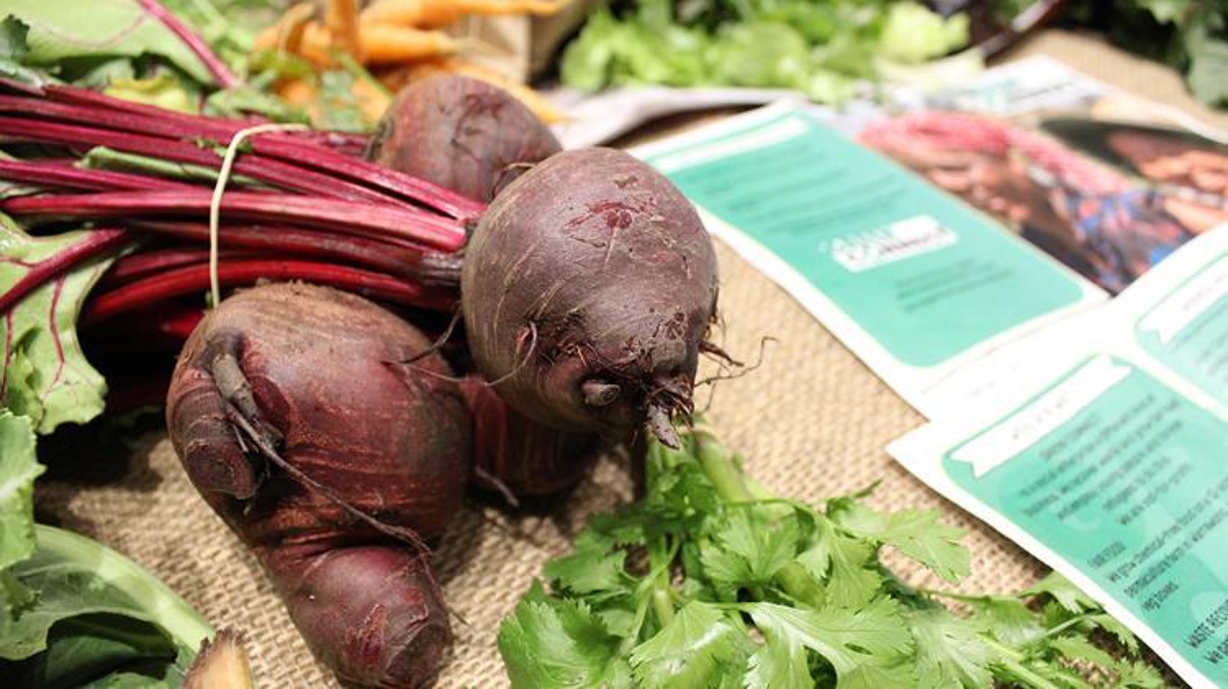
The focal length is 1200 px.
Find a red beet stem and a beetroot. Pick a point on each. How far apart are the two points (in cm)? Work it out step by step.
Red beet stem: pixel (259, 143), depth ≈ 36.3 cm
Beetroot: pixel (591, 293), depth ≈ 30.1 cm
Difference in the image plane ≈ 11.2 cm
Depth difference = 36.3 - 30.1 = 6.2 cm
Total distance = sqrt(difference in the image plane^2 + depth difference^2) = sqrt(11.2^2 + 6.2^2) = 12.8 cm
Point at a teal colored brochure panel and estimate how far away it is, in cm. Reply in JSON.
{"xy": [871, 238], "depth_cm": 47.3}
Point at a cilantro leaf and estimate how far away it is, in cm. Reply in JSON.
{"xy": [842, 632], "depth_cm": 29.7}
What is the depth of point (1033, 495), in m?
0.373
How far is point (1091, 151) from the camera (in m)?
0.532
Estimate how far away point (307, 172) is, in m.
0.358
